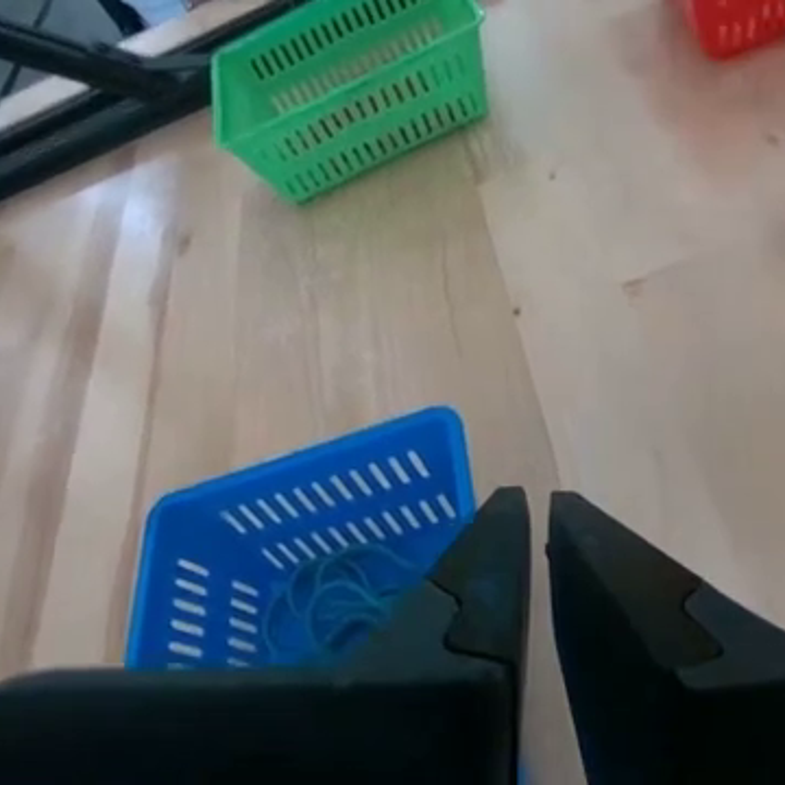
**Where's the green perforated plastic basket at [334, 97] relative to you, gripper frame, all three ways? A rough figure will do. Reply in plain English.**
For the jaws to reach the green perforated plastic basket at [334, 97], they need to travel 8 cm to the left, 7 cm up and 29 cm forward.

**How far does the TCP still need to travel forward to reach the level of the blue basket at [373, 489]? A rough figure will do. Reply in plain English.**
To be level with the blue basket at [373, 489], the gripper must still advance 12 cm.

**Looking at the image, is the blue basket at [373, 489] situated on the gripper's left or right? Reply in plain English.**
In the photo, the blue basket at [373, 489] is found to the left of the gripper.

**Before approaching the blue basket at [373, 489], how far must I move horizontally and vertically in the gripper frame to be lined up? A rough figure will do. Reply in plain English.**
To line the gripper up with the blue basket at [373, 489] in its own frame, it should move 5 cm to the left and 6 cm down.

